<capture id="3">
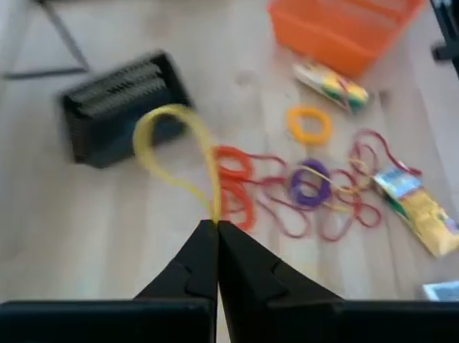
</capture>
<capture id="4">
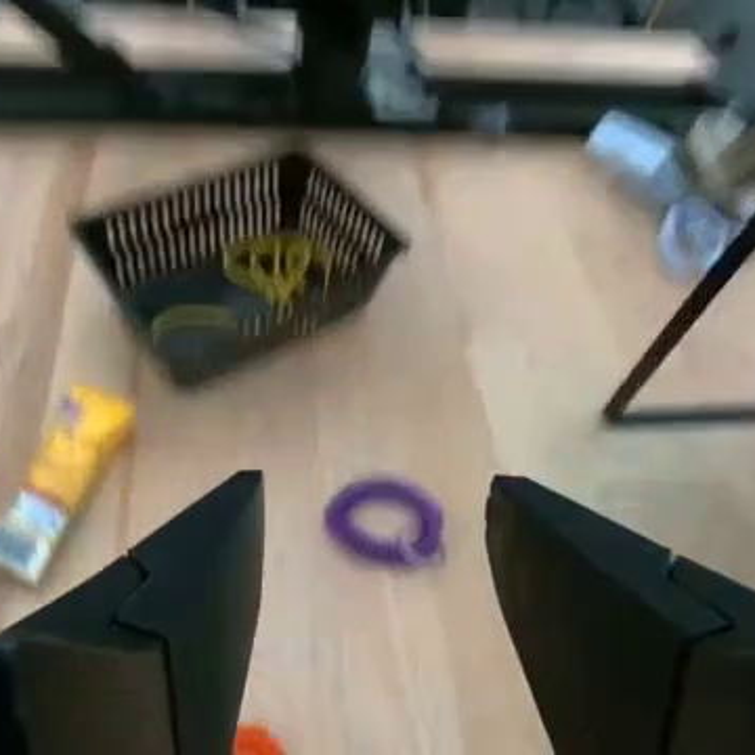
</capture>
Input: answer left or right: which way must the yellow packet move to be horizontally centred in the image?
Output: Right
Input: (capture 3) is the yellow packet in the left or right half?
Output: Right
